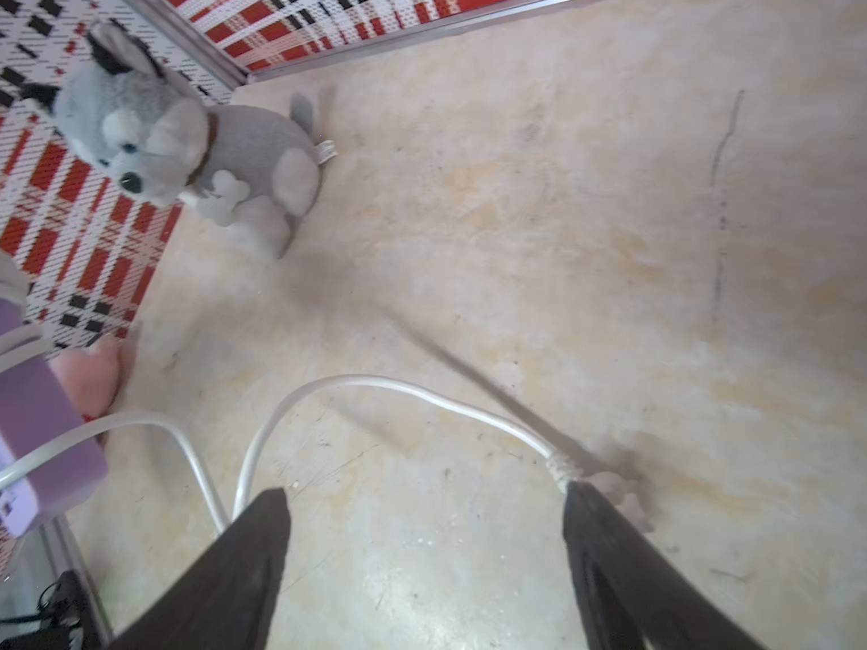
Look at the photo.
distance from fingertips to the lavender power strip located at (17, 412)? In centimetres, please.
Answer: Estimated at 22.3 centimetres.
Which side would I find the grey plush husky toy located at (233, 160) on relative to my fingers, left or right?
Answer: Pretty sure it's left.
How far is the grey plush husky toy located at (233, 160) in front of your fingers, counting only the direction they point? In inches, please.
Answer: The grey plush husky toy located at (233, 160): 13.5 inches.
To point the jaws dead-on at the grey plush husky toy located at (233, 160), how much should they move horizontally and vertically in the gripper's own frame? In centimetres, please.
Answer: The alignment correction needed for the grey plush husky toy located at (233, 160) in the tool frame is 19.5 centimetres left and 3.5 centimetres up.
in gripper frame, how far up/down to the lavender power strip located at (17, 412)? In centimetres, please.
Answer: The up/down move of the end effector in its own frame that lines it up with the lavender power strip located at (17, 412) is 4.2 centimetres down.
